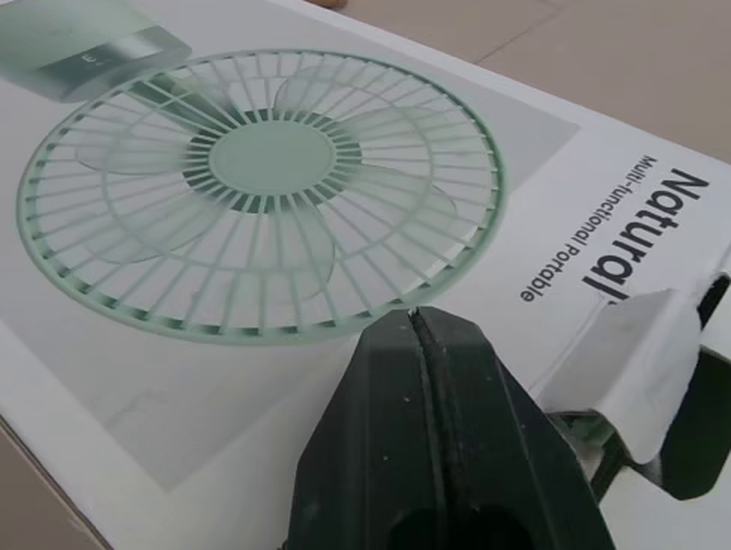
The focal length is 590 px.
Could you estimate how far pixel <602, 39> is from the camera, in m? 0.385 m.
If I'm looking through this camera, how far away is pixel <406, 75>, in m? 0.177 m.
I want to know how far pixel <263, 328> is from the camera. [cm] 11.3 cm.
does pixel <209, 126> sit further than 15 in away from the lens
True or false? False.
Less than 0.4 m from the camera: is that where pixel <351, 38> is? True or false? True.
